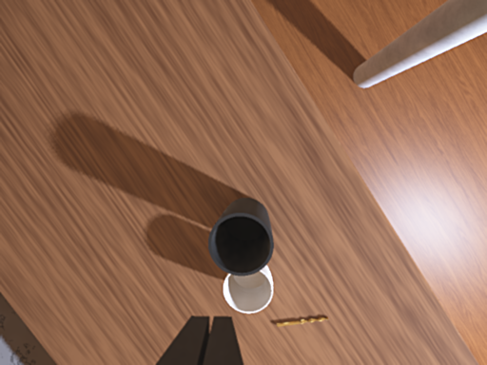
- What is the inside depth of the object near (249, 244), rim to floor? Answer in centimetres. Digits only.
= 9.1
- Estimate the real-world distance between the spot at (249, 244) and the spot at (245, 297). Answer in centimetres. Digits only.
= 7.0
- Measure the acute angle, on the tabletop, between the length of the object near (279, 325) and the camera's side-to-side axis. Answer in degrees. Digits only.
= 11
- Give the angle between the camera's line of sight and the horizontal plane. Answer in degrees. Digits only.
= 81
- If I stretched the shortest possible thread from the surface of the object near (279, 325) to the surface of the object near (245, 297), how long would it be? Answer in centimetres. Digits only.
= 5.6
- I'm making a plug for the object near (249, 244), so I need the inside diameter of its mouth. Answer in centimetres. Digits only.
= 6.0
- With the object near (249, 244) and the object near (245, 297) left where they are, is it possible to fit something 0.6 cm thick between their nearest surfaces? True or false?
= true
